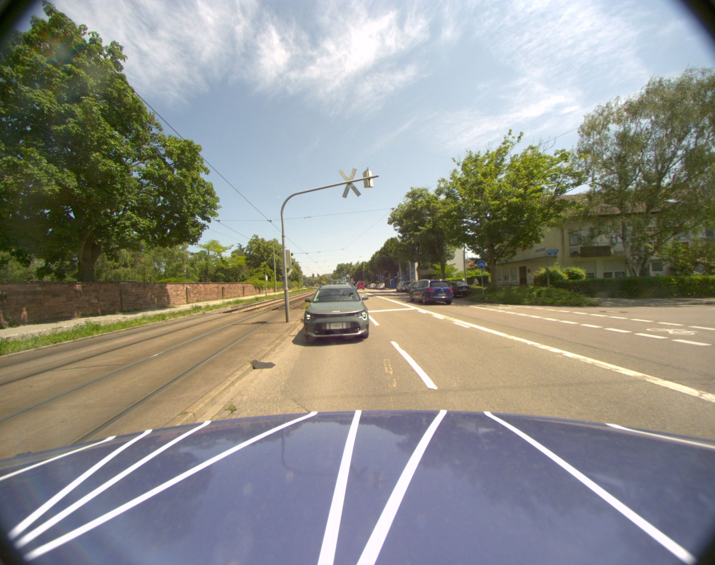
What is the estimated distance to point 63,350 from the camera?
7414mm

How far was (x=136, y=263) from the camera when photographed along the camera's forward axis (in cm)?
5873

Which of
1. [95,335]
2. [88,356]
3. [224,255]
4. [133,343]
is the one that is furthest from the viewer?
[224,255]

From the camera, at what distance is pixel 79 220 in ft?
47.2

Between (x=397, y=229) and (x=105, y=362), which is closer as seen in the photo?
(x=105, y=362)

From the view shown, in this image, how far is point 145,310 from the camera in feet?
61.2

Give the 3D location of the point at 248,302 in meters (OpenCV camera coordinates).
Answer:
(-10.59, 1.66, 24.11)

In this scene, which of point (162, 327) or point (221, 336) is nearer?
point (221, 336)

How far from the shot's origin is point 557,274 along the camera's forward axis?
19.3 m

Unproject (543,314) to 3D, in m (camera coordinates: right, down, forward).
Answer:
(8.13, 1.30, 11.05)

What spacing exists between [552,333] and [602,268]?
21441mm

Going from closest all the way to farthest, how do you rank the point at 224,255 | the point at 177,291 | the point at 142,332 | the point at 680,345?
the point at 680,345, the point at 142,332, the point at 177,291, the point at 224,255

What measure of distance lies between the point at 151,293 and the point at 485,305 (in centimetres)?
2441

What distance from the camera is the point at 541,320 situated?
9.49 metres

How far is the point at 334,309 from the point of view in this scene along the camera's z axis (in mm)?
6991

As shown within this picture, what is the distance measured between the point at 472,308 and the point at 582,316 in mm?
4896

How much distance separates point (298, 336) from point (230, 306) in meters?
14.5

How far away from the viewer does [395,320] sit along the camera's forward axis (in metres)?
10.7

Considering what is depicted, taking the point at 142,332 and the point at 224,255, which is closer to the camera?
the point at 142,332

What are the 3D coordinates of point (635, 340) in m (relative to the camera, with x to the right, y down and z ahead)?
(6.91, 1.38, 6.27)

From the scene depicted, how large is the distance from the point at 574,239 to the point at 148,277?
65.9m

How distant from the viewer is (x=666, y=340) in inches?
246

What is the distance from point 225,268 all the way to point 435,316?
217ft
